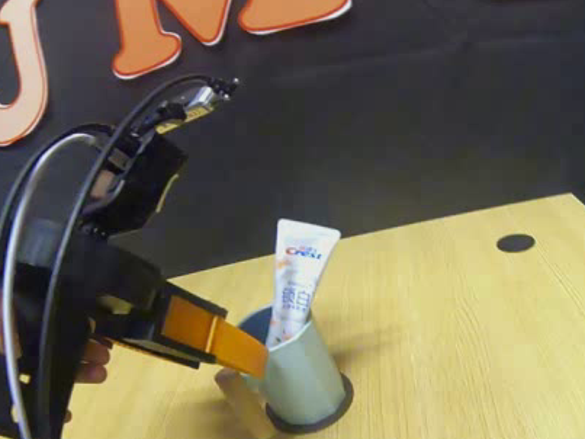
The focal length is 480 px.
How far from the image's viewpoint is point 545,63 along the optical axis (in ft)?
1.71

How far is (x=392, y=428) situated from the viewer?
1.097 ft

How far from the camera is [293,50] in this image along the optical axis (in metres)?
0.57

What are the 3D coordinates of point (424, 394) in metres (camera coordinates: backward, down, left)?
(-0.356, 0.169, -0.105)

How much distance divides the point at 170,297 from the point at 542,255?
42.7 cm

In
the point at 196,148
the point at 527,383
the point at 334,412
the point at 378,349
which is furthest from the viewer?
the point at 196,148

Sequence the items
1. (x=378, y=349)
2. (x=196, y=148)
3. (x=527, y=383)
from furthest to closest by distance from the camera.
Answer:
1. (x=196, y=148)
2. (x=378, y=349)
3. (x=527, y=383)

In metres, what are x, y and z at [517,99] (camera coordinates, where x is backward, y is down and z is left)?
(-0.557, -0.194, -0.288)

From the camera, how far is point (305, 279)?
35.9 centimetres

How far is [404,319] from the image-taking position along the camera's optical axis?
471 mm

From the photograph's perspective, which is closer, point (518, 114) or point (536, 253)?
point (536, 253)

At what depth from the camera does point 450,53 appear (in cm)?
54.1

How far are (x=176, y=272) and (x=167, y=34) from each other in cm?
43.4

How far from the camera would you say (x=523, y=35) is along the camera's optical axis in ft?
1.67

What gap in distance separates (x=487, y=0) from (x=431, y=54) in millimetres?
108

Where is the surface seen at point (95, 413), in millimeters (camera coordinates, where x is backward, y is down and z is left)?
(-508, 250, 274)

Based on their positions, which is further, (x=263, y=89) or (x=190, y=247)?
(x=190, y=247)

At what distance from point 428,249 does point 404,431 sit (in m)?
0.32

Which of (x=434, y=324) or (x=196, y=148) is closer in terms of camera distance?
(x=434, y=324)

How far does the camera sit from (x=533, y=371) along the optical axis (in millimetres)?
328

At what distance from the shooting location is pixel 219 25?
1.850 feet

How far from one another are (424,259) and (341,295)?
0.12 metres

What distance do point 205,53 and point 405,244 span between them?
411mm
